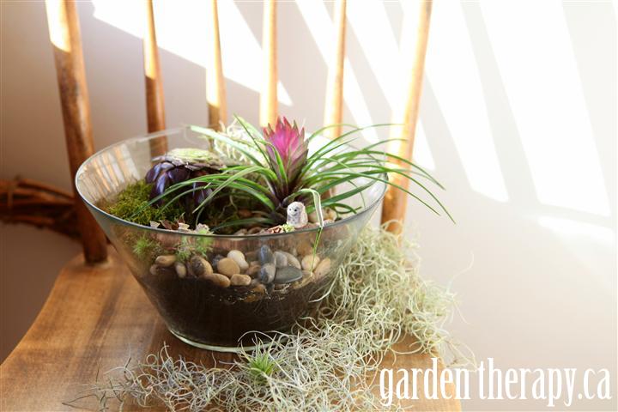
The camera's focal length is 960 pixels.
depth reading for the bromeliad plant at (281, 173):
35.3 inches
camera depth of the clear glass bowl at (194, 282):
33.8 inches
the terrarium camera depth:
36.0 inches
distance between the purple succulent at (183, 172) and the clear glass bowl at (194, 282):
4.5 inches
farther from camera (pixel (356, 109) vs pixel (125, 351)):
pixel (356, 109)
spatial distance the bromeliad plant at (281, 173) to the terrarium at (235, 221):
2.5 inches
